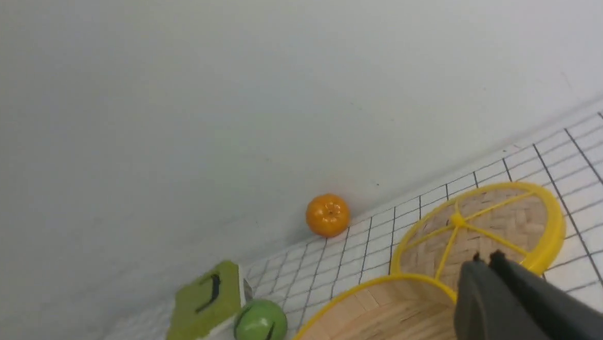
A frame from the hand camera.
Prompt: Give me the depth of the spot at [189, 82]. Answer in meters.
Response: 0.83

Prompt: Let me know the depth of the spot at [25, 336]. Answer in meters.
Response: 1.24

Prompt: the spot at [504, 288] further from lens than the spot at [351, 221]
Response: No.

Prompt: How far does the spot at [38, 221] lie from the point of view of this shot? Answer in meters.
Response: 1.05

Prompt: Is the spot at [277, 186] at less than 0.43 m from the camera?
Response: No.

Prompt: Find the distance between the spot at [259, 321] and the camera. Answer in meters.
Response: 0.63

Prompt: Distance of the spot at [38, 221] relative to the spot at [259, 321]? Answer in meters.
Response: 0.68

